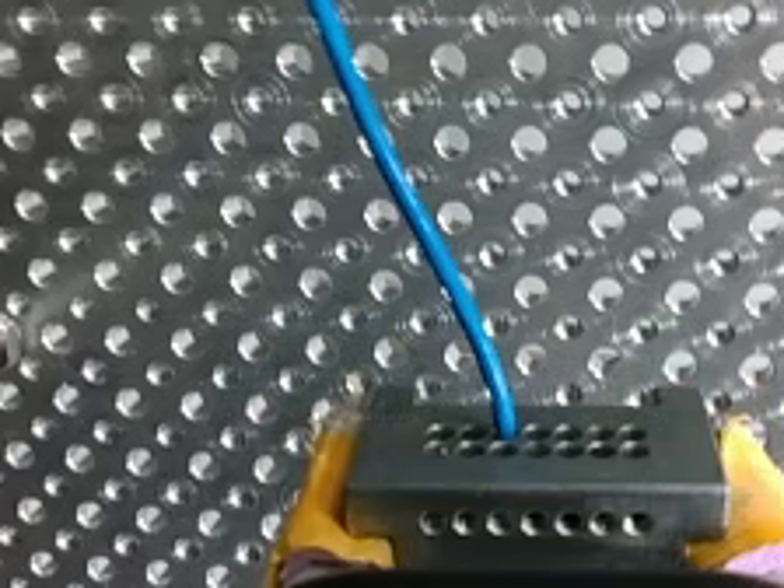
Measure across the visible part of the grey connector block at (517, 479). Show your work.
Physical span ≈ 4.4 cm
Opposite edges: (344, 479), (722, 479)
Span in the image = 722 - 344 = 378 px
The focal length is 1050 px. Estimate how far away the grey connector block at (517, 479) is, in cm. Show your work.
Distance from the camera = focal length × physical span / span in the image = 1050 × 4.4 / 378 = 12.2 cm
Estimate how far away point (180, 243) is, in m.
0.291
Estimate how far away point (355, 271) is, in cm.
28.6
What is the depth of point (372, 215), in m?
0.280
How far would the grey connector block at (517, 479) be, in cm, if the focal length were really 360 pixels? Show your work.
Distance from the camera = focal length × physical span / span in the image = 360 × 4.4 / 378 = 4.2 cm
